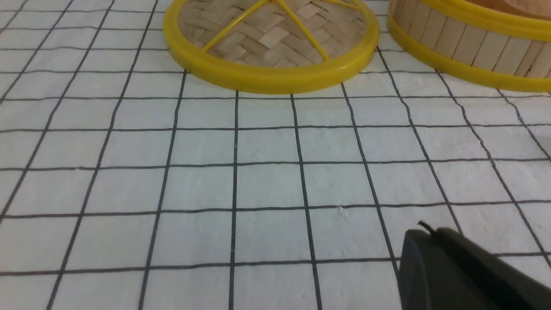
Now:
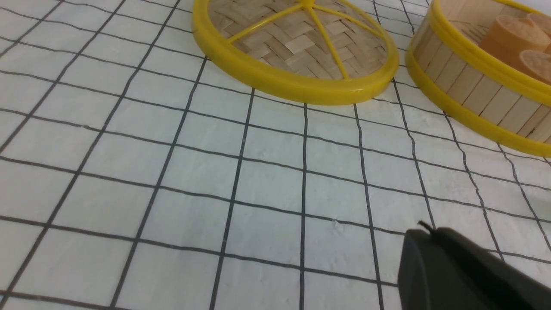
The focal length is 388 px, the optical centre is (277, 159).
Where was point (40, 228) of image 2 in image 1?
[55, 276]
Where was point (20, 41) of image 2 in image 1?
[5, 98]
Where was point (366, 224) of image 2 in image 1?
[372, 203]
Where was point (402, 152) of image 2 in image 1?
[398, 121]
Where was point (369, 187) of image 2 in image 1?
[369, 164]
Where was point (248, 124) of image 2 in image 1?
[237, 128]
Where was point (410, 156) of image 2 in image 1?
[407, 123]
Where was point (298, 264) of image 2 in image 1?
[309, 258]
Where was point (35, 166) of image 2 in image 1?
[40, 217]
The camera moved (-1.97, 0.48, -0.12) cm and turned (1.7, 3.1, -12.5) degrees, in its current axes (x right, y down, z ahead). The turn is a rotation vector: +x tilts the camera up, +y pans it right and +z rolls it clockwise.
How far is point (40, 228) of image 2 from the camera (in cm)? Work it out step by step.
Same point in image 1: (55, 276)
Lens distortion: small
Without the rotation = (55, 276) rotated by (-1.7, -3.1, 12.5) degrees = (2, 237)
Parallax in x = 2 - 40 = -38 px
Pixels from centre = 2 - 277 = -275 px
Depth = (focal length * move right - pixels from centre * move ahead) / parallax = (388 * (-1.97) - (-275) * (-0.12)) / (-38) = (-764.36 - 33) / (-38) = -797.36 / (-38) = 21.0 cm
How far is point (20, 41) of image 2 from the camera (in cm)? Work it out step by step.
Same point in image 1: (5, 98)
Lens distortion: small
Without the rotation = (5, 98) rotated by (-1.7, -3.1, 12.5) degrees = (-6, 46)
Parallax in x = -6 - 20 = -26 px
Pixels from centre = -6 - 277 = -283 px
Depth = (focal length * move right - pixels from centre * move ahead) / parallax = (388 * (-1.97) - (-283) * (-0.12)) / (-26) = (-764.36 - 33.96) / (-26) = -798.32 / (-26) = 30.7 cm
